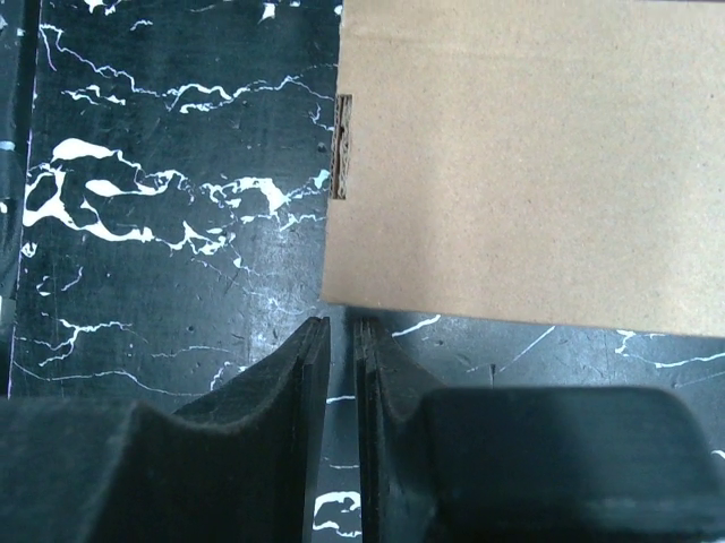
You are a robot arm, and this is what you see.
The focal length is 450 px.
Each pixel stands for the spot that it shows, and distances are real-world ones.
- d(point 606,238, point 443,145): 5.2 centimeters.
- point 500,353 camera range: 17.7 centimeters.
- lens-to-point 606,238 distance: 12.3 centimeters.
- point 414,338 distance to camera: 17.9 centimeters.
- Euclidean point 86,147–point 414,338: 15.8 centimeters.
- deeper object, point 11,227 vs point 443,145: Point 11,227.
